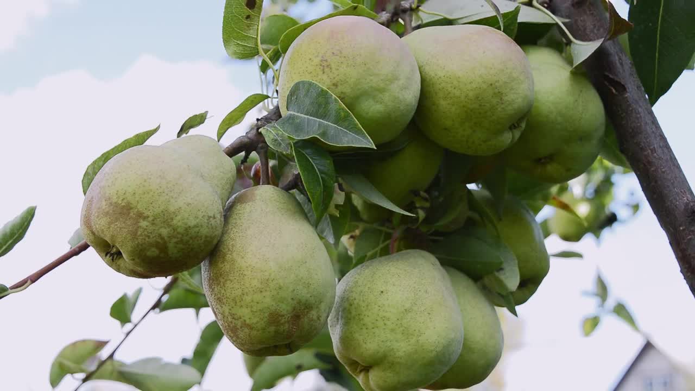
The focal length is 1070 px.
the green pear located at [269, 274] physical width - 6.3 cm
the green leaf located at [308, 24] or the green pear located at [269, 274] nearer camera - the green pear
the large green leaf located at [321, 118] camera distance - 53.6 cm
